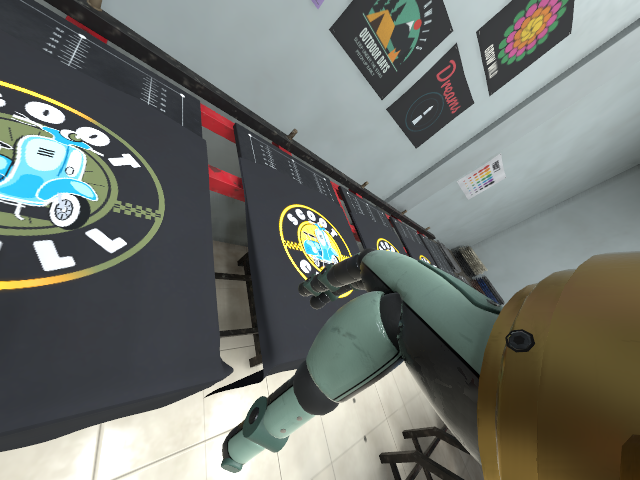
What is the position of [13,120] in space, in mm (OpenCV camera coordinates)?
(-386, -150, 294)

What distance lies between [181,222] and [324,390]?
39.6cm

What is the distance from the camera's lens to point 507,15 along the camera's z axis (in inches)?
30.93

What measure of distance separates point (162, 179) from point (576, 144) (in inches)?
96.97

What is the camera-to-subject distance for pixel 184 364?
0.944 feet

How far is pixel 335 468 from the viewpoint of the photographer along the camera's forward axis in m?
1.196

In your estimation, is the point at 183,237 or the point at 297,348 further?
the point at 297,348

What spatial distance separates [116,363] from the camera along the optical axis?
0.808 feet

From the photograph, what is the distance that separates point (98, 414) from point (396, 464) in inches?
74.93

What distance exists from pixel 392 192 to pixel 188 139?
1.244 meters

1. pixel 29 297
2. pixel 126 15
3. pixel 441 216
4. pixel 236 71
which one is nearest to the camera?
pixel 29 297

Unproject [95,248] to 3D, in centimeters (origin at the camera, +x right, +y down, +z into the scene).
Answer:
(-27.4, 1.0, 28.6)

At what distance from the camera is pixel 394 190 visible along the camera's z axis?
4.865 ft

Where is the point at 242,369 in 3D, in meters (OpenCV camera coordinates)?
(-0.372, 0.622, 1.124)

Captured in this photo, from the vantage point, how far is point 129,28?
53.3cm

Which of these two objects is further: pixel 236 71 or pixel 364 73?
pixel 364 73

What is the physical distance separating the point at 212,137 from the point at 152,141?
0.477 meters

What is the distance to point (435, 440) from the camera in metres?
1.742

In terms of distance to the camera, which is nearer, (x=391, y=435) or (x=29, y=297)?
(x=29, y=297)

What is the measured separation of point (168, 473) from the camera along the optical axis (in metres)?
0.779

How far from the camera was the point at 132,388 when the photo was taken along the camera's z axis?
24.4cm

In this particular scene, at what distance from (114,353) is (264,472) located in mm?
1111

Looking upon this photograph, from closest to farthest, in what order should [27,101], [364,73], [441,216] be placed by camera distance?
1. [27,101]
2. [364,73]
3. [441,216]
